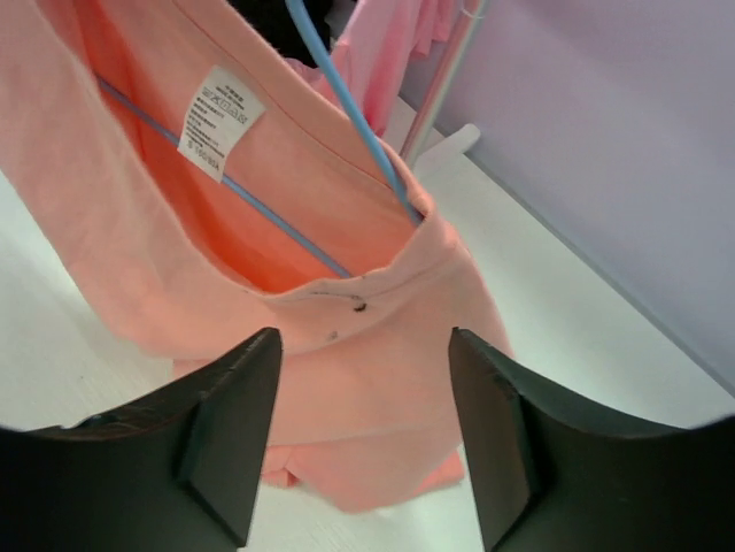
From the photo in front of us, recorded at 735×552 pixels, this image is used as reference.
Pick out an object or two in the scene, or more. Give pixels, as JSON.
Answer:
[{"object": "label", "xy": [217, 120]}, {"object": "hanger", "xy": [364, 128]}]

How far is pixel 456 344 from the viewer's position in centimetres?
13.8

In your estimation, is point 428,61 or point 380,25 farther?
point 428,61

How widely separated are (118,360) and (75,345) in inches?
1.67

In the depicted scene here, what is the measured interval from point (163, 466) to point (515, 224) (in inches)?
25.90

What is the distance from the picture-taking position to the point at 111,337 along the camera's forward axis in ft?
1.438

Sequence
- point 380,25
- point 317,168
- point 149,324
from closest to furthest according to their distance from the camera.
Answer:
point 317,168, point 149,324, point 380,25

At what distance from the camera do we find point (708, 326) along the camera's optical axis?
0.632 metres

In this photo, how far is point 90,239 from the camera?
276 mm

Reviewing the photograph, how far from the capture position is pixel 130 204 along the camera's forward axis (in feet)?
0.792

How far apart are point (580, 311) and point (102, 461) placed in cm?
66.0

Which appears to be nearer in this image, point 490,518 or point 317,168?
point 490,518

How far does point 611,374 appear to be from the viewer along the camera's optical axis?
58.6 centimetres

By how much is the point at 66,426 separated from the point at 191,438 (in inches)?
15.99

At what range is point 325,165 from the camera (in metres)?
0.176

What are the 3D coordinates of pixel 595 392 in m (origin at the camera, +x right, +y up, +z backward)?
(0.292, -0.149, -0.566)

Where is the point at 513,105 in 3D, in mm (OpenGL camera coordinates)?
(217, 243, -648)

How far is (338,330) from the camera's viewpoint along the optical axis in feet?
0.698
